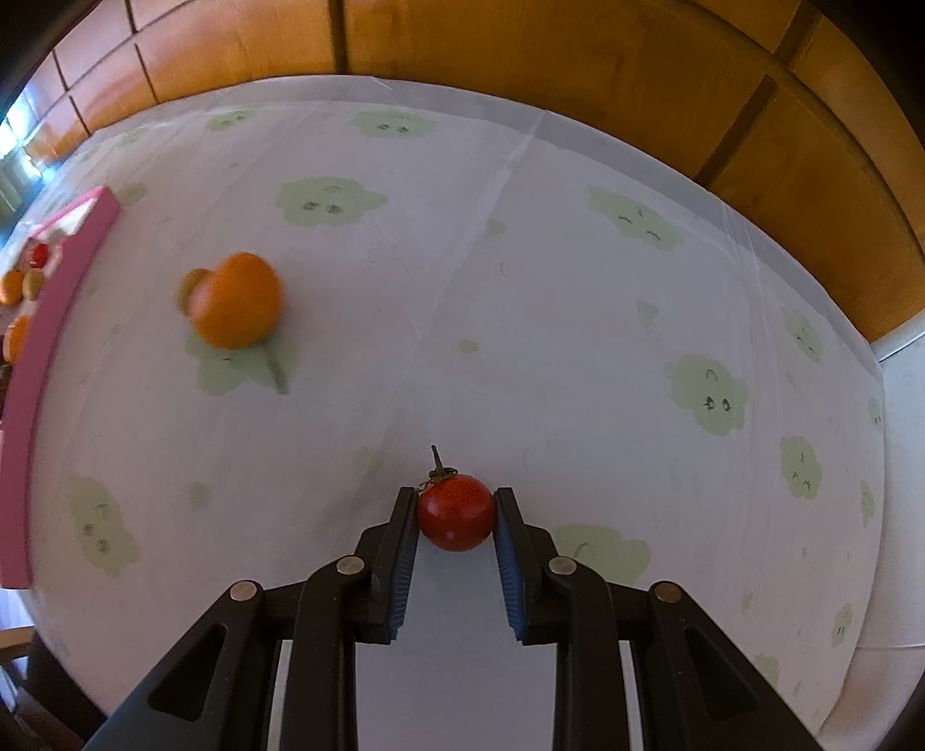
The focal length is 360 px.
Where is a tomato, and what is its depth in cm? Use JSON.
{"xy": [457, 512], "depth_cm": 10.1}
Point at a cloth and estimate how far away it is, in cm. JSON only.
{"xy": [521, 278], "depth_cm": 15.8}
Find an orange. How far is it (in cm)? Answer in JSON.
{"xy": [236, 309], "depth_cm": 11.2}
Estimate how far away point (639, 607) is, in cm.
6.5
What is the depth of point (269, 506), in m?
0.118
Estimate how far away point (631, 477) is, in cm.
13.5
